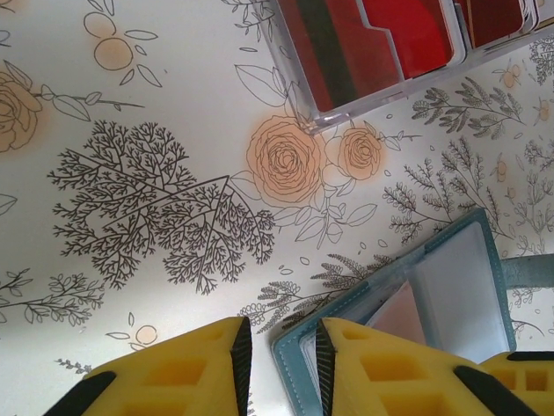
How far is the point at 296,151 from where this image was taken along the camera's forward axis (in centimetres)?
15.5

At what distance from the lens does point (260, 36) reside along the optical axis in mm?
145

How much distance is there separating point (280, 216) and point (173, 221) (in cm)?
4.6

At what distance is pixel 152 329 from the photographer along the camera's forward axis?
0.420 feet

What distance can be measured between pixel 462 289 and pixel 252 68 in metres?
0.174

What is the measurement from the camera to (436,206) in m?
0.197

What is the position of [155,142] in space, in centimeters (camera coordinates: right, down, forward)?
(-4.5, -2.5, 12.7)

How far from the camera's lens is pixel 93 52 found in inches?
4.63

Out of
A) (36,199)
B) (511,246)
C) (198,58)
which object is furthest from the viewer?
(511,246)

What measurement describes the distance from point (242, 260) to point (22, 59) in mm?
103

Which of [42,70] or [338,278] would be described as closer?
[42,70]

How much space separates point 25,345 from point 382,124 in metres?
0.175

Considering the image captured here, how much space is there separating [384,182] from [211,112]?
96mm

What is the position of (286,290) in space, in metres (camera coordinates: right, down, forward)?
(0.004, 0.037, 0.153)

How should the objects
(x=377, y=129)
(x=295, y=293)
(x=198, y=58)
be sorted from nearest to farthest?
(x=198, y=58)
(x=295, y=293)
(x=377, y=129)

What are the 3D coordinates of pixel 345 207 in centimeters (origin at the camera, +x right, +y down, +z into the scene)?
(3.3, 0.0, 16.8)

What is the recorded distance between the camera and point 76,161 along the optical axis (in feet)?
0.380

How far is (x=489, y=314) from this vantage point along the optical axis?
0.217 metres

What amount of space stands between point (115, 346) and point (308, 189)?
9.9 centimetres

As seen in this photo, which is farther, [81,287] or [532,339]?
[532,339]

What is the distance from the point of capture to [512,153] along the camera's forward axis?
0.758 feet

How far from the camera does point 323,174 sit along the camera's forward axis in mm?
161

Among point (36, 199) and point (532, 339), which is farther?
point (532, 339)
